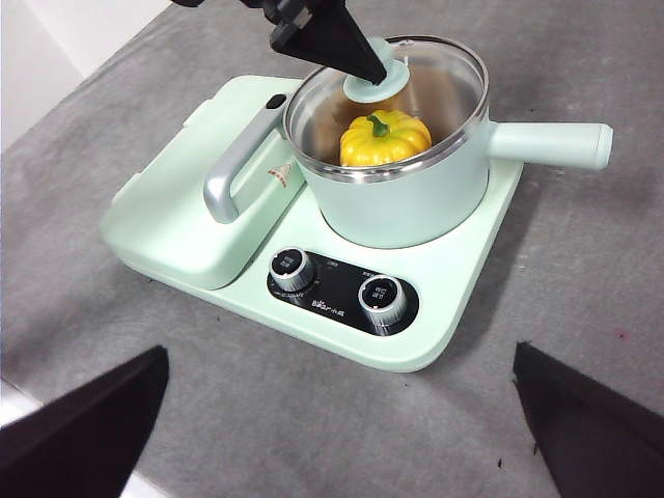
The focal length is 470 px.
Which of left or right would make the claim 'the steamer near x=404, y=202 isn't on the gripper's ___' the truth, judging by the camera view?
left
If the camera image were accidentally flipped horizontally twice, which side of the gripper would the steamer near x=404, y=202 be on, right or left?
right
